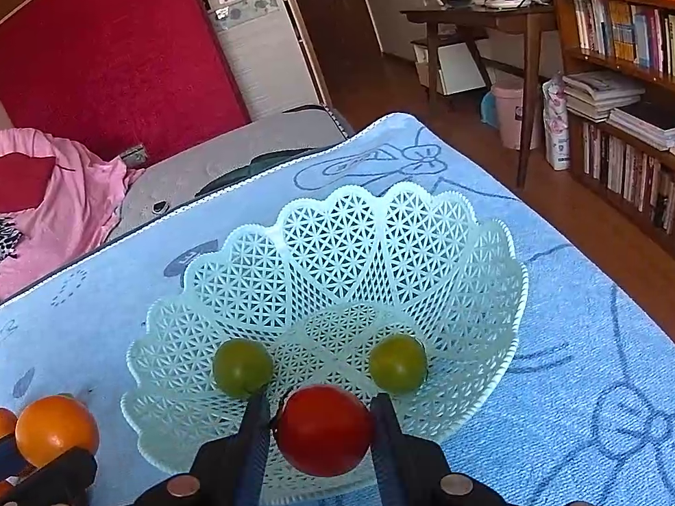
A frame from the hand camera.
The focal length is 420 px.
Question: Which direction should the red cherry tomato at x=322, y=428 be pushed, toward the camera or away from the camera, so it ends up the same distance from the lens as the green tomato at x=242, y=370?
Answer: Away from the camera

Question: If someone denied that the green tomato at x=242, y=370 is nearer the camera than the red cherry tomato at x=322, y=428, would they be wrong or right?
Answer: Right

